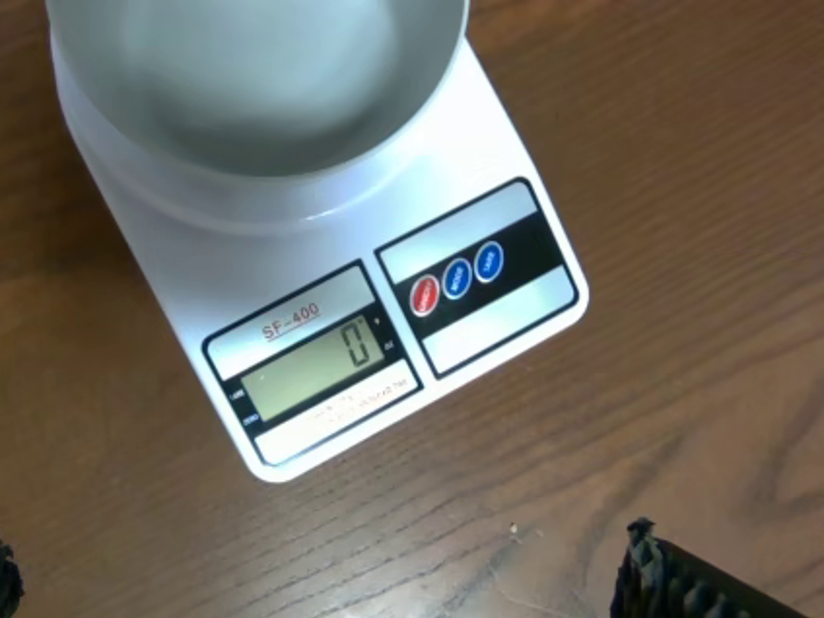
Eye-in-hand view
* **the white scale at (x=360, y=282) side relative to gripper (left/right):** Right.
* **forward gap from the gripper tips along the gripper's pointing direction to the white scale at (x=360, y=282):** 0.154 m.
